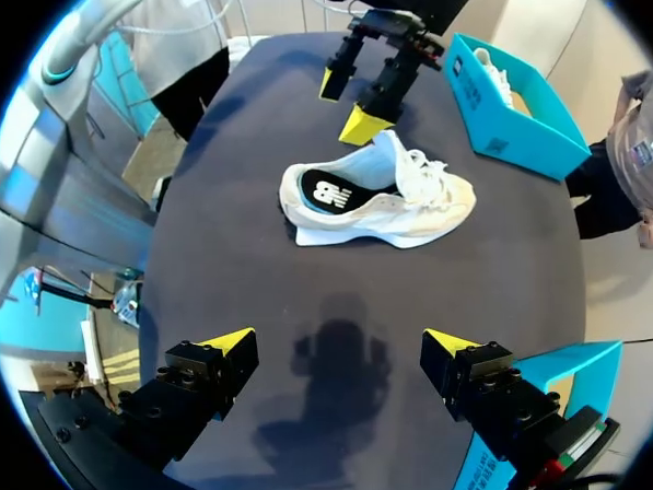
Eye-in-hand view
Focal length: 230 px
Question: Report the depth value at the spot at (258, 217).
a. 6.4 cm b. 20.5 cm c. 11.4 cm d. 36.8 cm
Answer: d

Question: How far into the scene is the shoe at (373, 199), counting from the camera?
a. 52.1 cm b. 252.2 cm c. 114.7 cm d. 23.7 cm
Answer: d

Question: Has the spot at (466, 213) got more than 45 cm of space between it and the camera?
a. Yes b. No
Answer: b

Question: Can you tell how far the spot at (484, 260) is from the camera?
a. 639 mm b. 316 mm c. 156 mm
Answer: b

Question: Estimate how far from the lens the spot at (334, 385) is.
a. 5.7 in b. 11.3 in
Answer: b

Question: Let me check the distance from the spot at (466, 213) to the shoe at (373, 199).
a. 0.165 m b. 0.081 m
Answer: a

